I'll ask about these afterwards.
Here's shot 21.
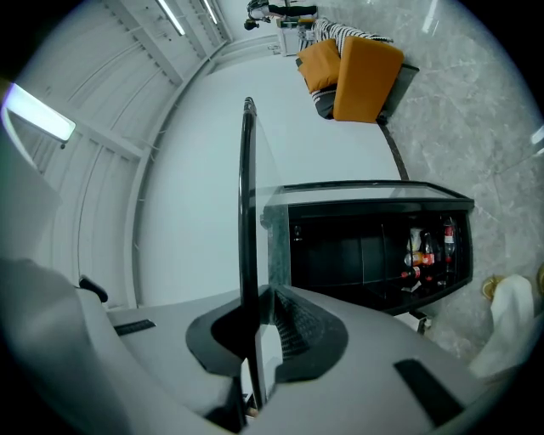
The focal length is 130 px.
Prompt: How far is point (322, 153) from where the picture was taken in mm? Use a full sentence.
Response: The camera sees point (322, 153) at a depth of 822 mm.

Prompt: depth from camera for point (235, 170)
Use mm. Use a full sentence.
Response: In camera coordinates, point (235, 170) has a depth of 923 mm.

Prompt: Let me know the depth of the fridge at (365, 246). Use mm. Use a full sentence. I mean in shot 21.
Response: The fridge at (365, 246) has a depth from the camera of 604 mm.

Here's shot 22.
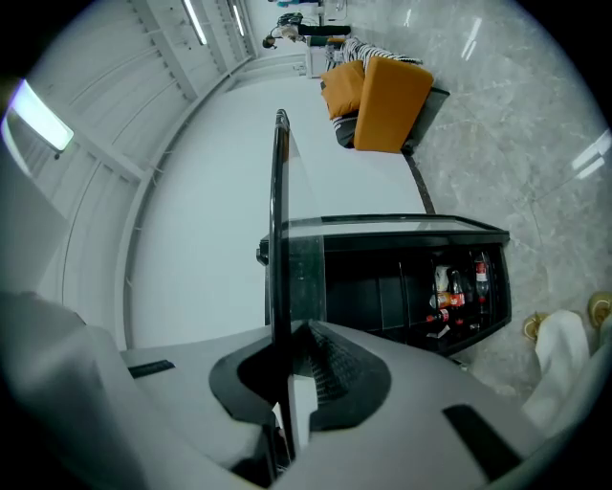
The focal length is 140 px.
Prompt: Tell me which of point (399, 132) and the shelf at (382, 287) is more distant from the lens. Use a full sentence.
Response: Of point (399, 132) and the shelf at (382, 287), the more distant from the viewpoint is point (399, 132).

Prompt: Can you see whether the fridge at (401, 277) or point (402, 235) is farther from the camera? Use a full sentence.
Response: Of the fridge at (401, 277) and point (402, 235), the camera is farther from the fridge at (401, 277).

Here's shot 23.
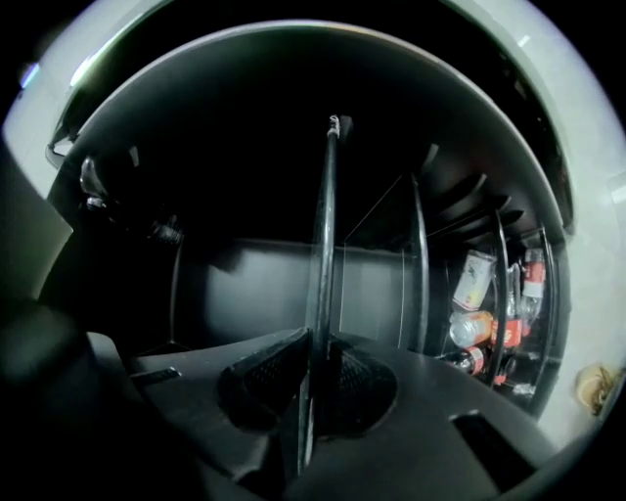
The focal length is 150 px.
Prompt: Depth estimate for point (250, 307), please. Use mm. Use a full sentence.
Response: Point (250, 307) is at a depth of 273 mm.

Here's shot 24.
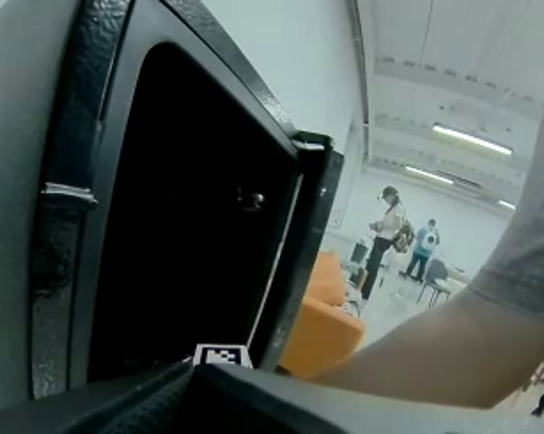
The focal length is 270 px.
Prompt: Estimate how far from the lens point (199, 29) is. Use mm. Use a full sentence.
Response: Point (199, 29) appears at a camera distance of 121 mm.

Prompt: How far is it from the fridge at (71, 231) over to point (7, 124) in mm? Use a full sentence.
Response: The actual distance between the fridge at (71, 231) and point (7, 124) is close to 45 mm.

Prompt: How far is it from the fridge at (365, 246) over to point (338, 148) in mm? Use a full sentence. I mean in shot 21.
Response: Between the fridge at (365, 246) and point (338, 148), the distance is 704 mm.

